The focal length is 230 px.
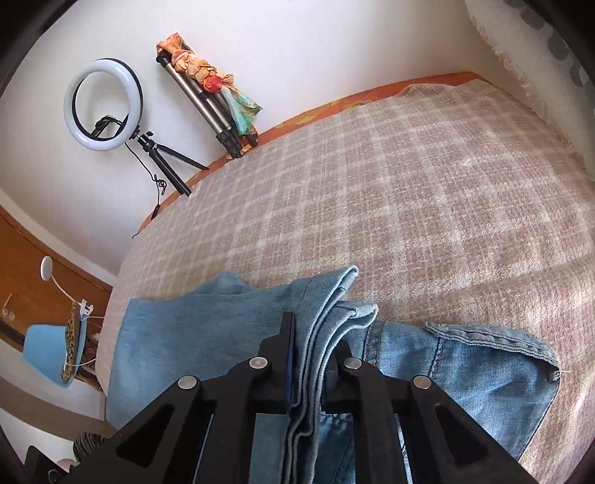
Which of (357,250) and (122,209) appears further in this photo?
(122,209)

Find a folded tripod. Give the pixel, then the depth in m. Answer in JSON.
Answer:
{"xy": [201, 101], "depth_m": 0.339}

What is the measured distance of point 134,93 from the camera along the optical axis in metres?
0.292

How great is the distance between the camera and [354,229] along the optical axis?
0.204 m

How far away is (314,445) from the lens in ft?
0.281

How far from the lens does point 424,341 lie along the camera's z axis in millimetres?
105

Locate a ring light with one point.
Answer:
(102, 104)

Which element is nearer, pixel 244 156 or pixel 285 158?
pixel 285 158

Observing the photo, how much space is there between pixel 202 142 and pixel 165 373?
1.697ft

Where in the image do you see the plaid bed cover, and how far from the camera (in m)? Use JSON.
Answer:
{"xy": [409, 205], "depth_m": 0.185}

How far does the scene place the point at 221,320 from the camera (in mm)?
206

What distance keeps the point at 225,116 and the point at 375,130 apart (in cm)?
29.8

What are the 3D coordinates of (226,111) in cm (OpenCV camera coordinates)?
(-14.5, -28.9, 37.4)

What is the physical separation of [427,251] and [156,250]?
0.525m

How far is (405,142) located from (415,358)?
0.233 metres

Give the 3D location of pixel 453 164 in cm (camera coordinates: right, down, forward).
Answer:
(15.4, -9.1, 17.7)

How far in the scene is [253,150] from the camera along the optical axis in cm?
42.4

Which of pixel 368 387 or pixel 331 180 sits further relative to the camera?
pixel 331 180

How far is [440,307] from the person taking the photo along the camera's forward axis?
0.132 m

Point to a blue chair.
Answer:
[45,350]

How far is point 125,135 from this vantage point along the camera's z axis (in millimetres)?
366
